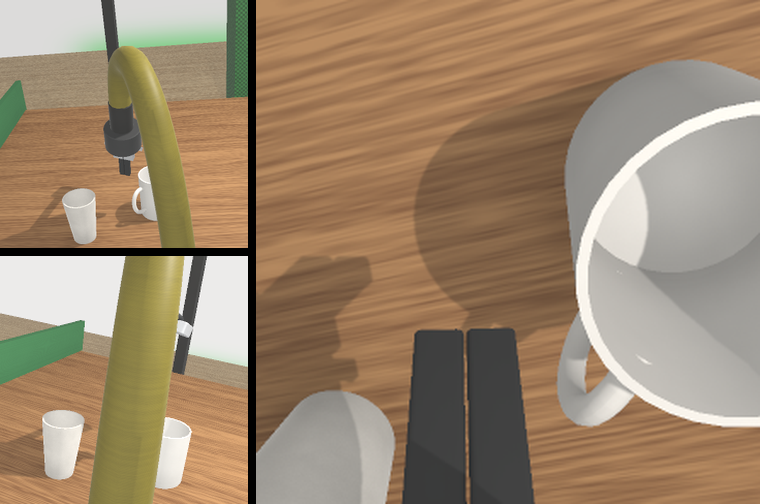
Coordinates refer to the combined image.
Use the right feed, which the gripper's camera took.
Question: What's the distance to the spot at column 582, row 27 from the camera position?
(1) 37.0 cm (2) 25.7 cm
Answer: 2

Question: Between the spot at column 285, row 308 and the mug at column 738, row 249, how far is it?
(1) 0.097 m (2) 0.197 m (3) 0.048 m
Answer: 2

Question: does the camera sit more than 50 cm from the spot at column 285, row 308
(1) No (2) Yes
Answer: 1

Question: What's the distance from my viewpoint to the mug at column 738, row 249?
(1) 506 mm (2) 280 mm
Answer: 2

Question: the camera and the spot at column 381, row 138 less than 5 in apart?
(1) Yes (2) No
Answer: 2

